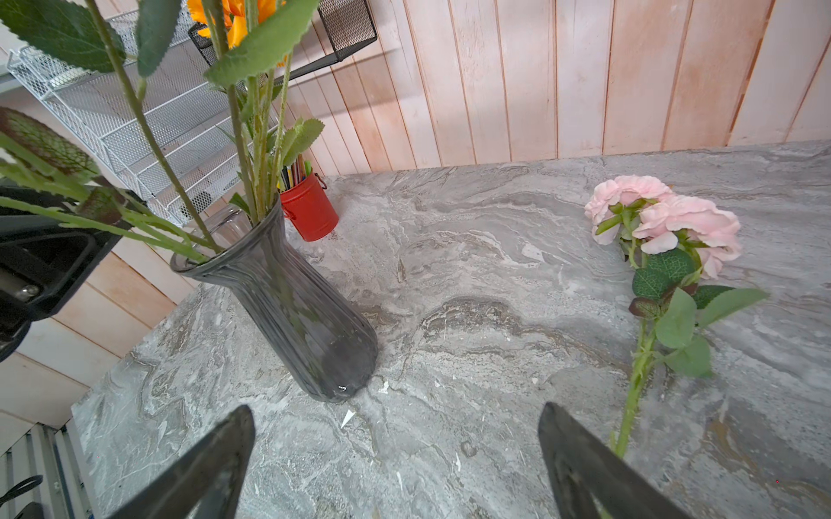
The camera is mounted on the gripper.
* **the red pencil cup width (real):** 85 mm
* **closer to camera (the red pencil cup vs the vase located at x=321, y=337):** the vase
